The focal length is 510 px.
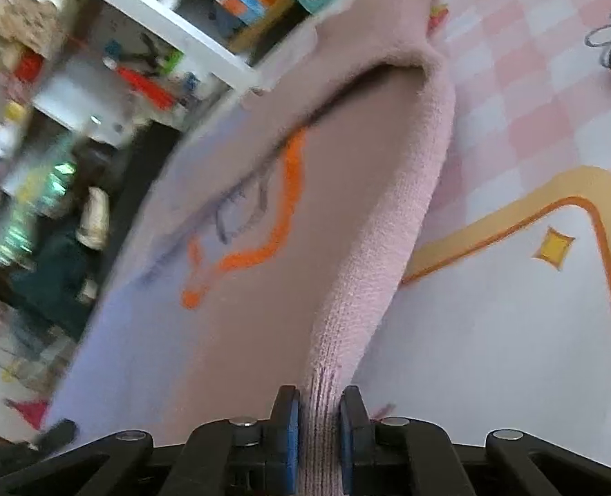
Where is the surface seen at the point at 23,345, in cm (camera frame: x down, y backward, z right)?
(19.1, -93.0, -57.7)

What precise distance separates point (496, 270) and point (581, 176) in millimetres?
45

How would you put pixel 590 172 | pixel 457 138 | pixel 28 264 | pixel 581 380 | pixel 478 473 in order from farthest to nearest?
pixel 28 264, pixel 457 138, pixel 590 172, pixel 581 380, pixel 478 473

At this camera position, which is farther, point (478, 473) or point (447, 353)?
point (447, 353)

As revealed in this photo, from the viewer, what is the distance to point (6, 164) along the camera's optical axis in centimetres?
113.9

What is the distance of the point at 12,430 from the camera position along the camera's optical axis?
2.274 m

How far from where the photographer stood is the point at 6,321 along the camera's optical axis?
7.992 feet

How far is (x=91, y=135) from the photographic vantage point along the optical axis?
927 mm

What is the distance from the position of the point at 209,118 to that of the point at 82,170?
0.247 metres

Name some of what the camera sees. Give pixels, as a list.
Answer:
- pink sleeve [387, 229]

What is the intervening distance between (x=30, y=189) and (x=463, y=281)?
0.939 meters

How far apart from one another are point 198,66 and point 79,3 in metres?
0.243

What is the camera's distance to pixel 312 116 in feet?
1.013

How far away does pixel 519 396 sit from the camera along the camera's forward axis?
0.135 meters

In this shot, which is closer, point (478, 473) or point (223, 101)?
point (478, 473)

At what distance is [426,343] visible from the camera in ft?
0.581

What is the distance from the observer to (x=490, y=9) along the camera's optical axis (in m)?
0.267

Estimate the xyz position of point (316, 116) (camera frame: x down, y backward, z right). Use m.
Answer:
(-0.080, -0.307, 0.007)
